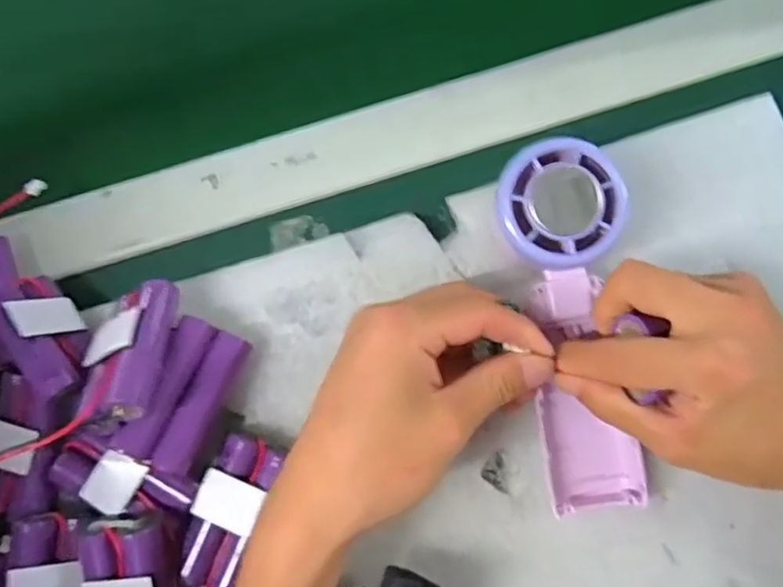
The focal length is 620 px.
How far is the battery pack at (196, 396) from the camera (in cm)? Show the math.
Opposite edges: (222, 330), (151, 465)
Physical size ≈ 7.1 cm
Size in the image = sqrt((222 - 151)^2 + (465 - 330)^2) = 153 px
Distance = focal length * physical size / size in the image = 620 * 7.1 / 153 = 28.8 cm
